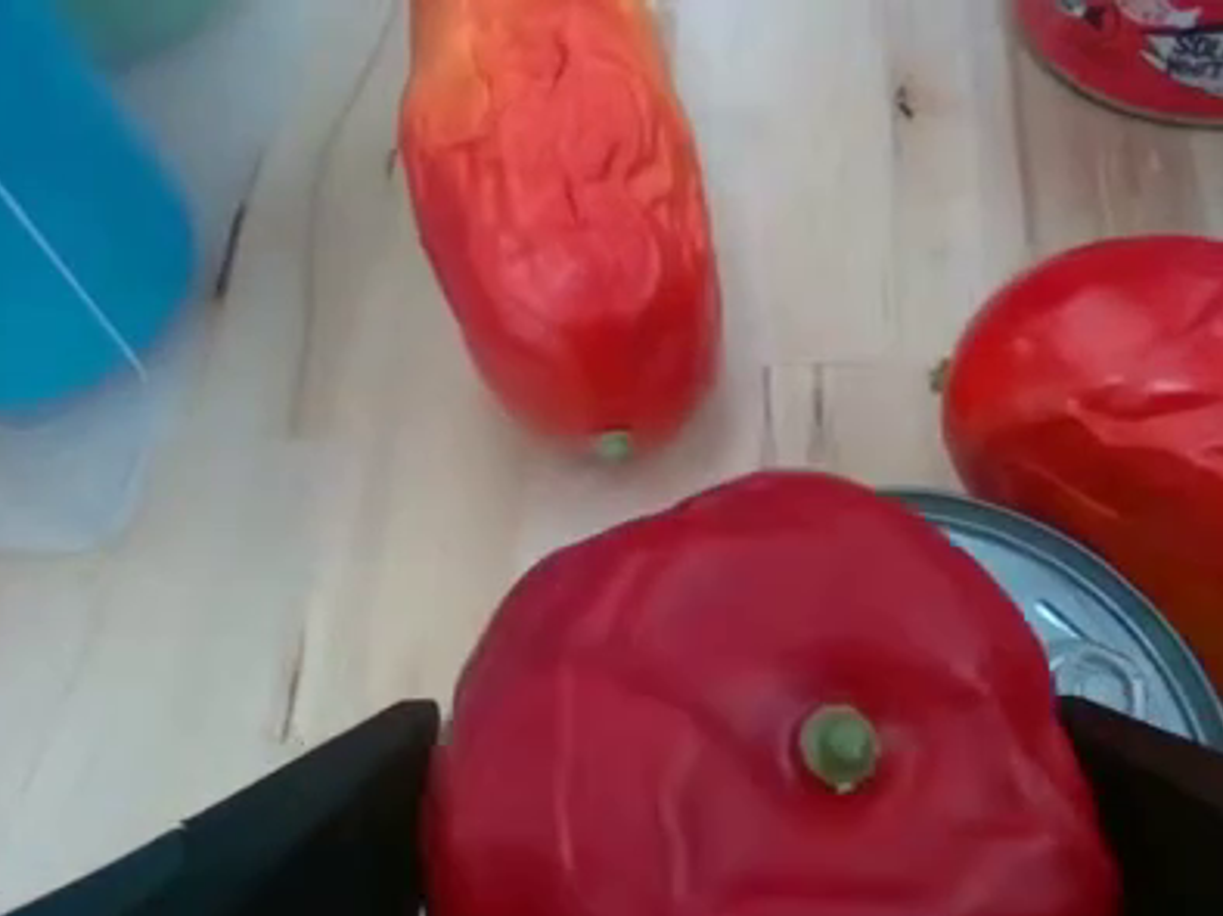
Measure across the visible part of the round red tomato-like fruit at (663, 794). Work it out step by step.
True span: about 5.5 cm
Opposite edges: (429, 794), (1091, 794)
Span in the image = 1091 - 429 = 662 px
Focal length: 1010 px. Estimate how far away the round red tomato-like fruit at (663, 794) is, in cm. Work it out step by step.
Distance from the camera = focal length * true span / span in the image = 1010 * 5.5 / 662 = 8.4 cm
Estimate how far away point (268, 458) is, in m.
0.21
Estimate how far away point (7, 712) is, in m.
0.19
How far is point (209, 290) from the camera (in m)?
0.23
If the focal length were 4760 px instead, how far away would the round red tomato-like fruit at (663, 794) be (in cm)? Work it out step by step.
Distance from the camera = focal length * true span / span in the image = 4760 * 5.5 / 662 = 39.5 cm
